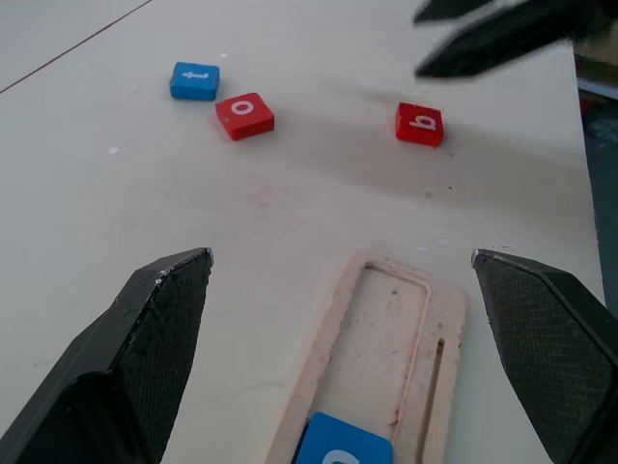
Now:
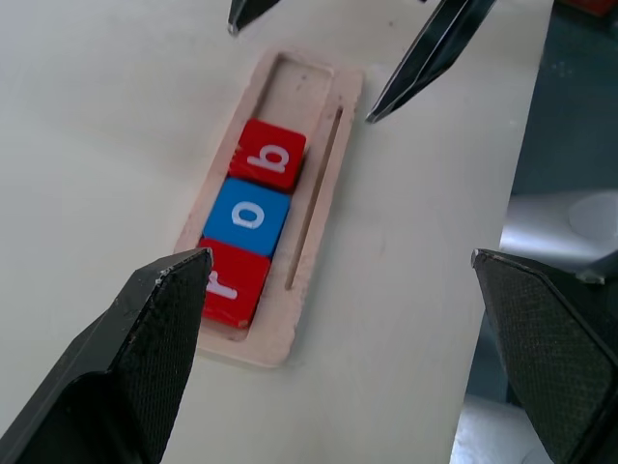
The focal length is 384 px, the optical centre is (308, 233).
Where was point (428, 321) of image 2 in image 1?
out of view
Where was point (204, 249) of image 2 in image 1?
on the gripper
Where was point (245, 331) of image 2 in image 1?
out of view
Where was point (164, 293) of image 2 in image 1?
on the gripper
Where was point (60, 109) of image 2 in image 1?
[54, 352]
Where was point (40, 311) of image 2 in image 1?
out of view
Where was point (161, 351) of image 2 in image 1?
on the gripper
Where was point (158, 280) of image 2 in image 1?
on the gripper
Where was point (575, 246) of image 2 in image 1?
out of view
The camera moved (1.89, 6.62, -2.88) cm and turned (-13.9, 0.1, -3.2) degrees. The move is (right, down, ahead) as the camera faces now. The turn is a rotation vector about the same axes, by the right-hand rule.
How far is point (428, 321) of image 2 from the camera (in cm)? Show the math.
Match in image 1: out of view, so can't triangulate
Depth ≈ 16.8 cm
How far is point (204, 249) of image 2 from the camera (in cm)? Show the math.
Match in image 1: it moves with the camera, so can't triangulate
Depth ≈ 9.7 cm
